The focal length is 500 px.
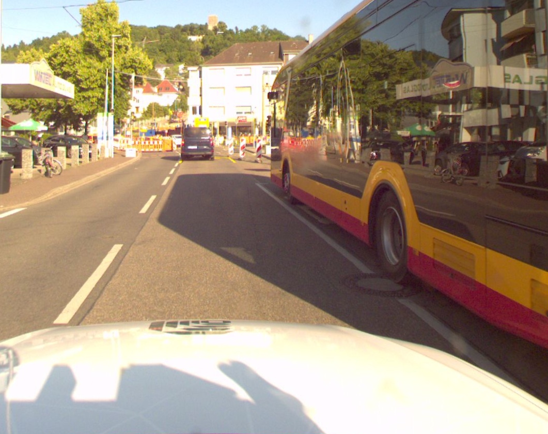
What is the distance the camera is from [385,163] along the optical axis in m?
5.50

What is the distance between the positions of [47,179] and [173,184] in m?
4.90

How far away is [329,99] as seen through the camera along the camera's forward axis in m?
13.7

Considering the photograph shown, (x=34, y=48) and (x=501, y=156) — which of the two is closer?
(x=501, y=156)

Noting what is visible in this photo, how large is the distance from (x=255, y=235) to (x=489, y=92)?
458 cm

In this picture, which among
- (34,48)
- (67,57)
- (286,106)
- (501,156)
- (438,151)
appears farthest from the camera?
(34,48)

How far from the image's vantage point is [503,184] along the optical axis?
3.49 m

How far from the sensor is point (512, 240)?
3.50 meters

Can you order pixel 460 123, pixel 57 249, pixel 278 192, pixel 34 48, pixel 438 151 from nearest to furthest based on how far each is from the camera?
pixel 438 151, pixel 57 249, pixel 460 123, pixel 278 192, pixel 34 48

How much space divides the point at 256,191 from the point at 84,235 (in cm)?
658

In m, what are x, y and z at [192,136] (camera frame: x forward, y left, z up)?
(27.85, 4.77, 4.45)

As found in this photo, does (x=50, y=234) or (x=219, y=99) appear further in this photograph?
(x=219, y=99)

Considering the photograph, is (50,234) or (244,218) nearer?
(50,234)

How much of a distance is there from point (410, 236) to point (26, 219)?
7.04m

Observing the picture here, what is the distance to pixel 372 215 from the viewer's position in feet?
20.3

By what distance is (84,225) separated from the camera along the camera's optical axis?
823 cm

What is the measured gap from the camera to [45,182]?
15405 millimetres

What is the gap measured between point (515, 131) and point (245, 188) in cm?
1083

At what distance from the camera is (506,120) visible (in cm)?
381

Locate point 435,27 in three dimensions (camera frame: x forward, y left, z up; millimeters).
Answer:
(4491, -1364, 1648)

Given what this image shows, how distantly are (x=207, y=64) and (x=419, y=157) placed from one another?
76052 millimetres

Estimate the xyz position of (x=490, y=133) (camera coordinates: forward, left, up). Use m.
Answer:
(3.71, -1.43, 0.59)

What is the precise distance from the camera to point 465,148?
395cm
